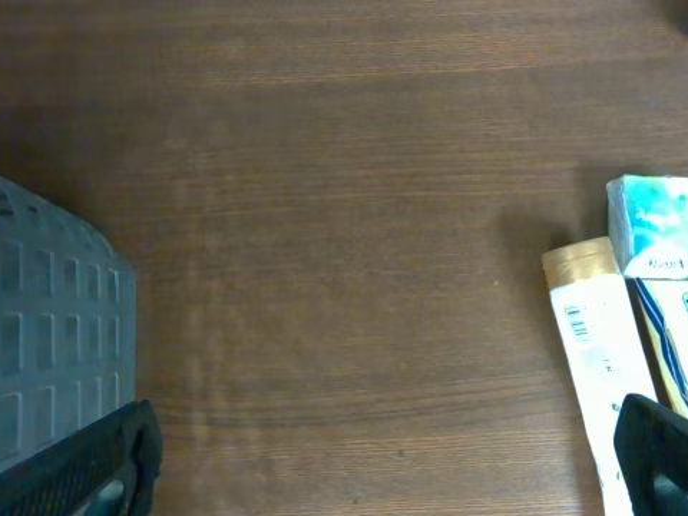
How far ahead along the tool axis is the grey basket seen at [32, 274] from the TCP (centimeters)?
about 13.1 cm
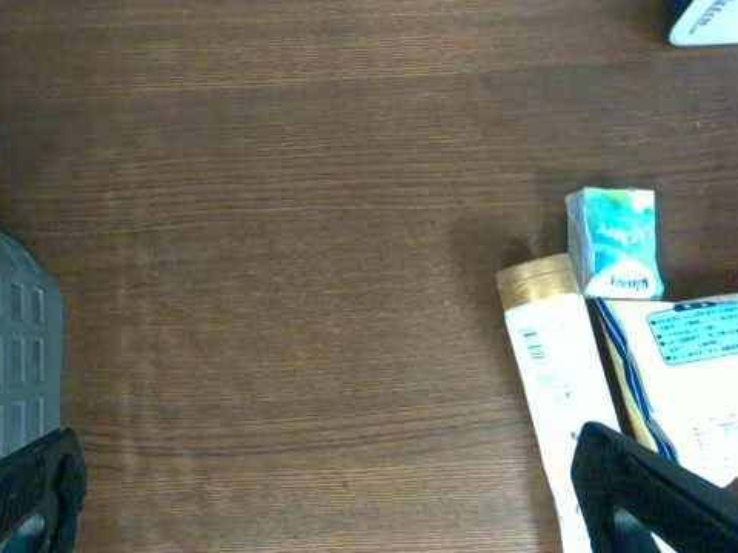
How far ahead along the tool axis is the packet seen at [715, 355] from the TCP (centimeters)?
about 17.7 cm
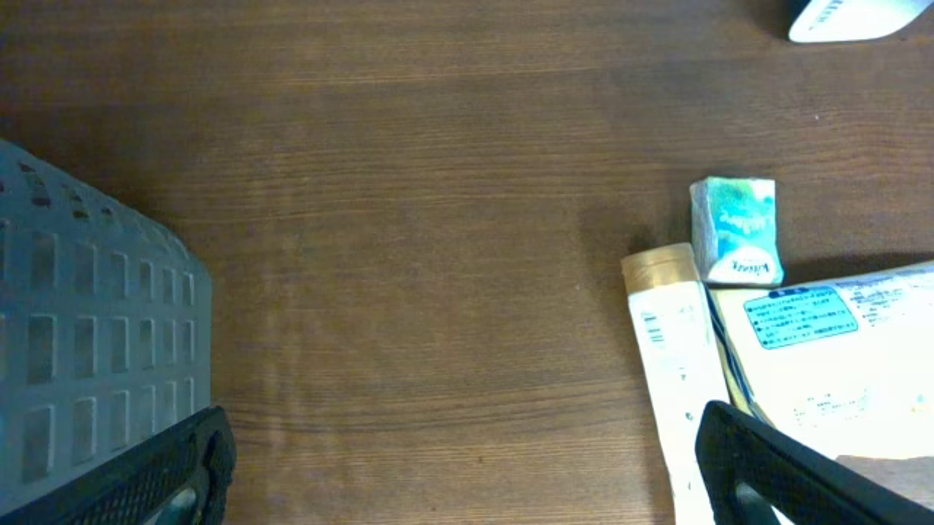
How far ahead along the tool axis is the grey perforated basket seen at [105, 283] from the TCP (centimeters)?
about 12.5 cm
